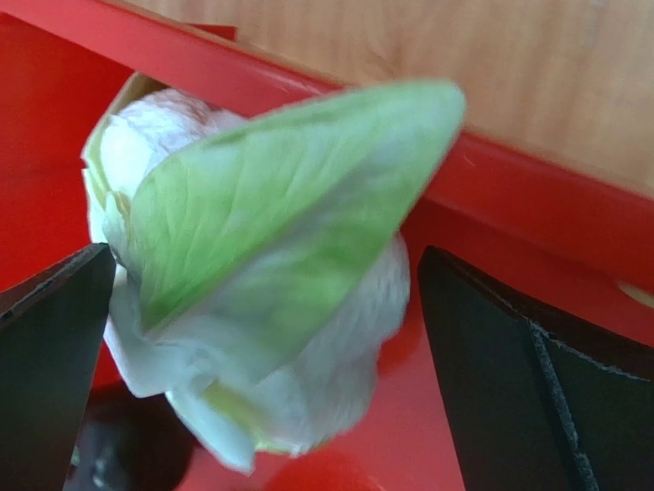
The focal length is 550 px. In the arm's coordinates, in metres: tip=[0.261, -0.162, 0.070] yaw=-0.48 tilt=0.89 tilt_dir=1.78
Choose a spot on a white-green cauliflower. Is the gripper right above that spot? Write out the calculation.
White-green cauliflower: pixel (256, 265)
Going straight down, the gripper lands at: (267, 263)
Error right in the image ≈ 0.027 m (measured in the arm's xy plane; from this camera angle, the point appears left of the landing spot)
Error up in the image ≈ 0.017 m
Image right, in the arm's axes = (cos(yaw), sin(yaw)) = (cos(-0.48), sin(-0.48)) = (0.887, -0.462)
Image up, in the arm's axes = (-sin(yaw), cos(yaw)) = (0.462, 0.887)
Move = error right × image right + error up × image up = 0.027 × (0.887, -0.462) + 0.017 × (0.462, 0.887) = (0.032, 0.003) m
New position = tip + move = (0.261, -0.162) + (0.032, 0.003) = (0.293, -0.159) m
Distance to move = √(0.032² + 0.003²) = 0.032 m
Lined up (within 0.02 m)? 0.032 ≥ 0.02, so no
